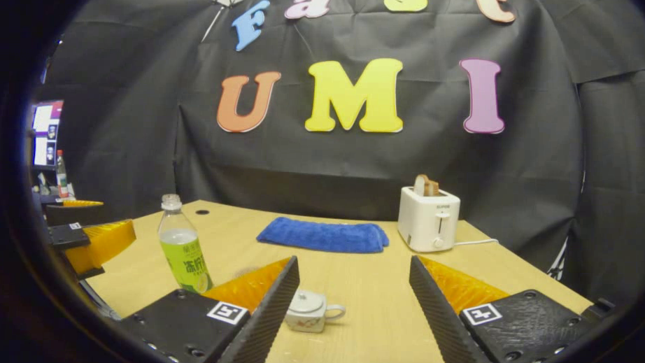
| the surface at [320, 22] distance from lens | 0.816 m |
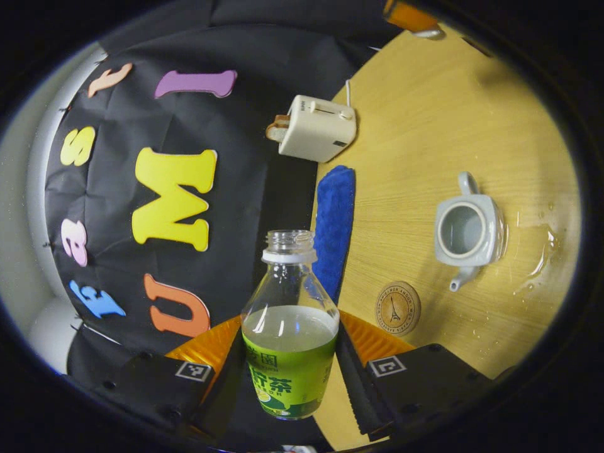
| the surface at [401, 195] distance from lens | 0.276 m |
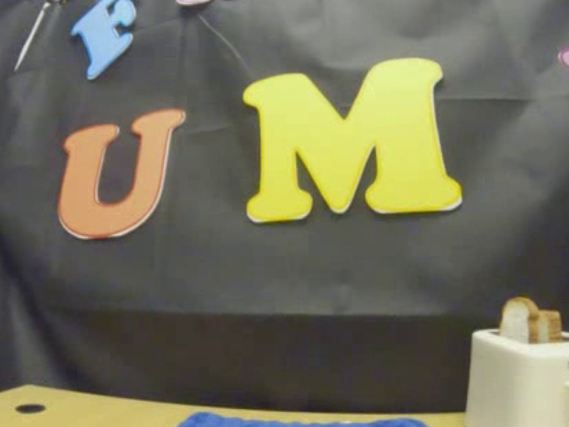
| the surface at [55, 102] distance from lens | 1.132 m |
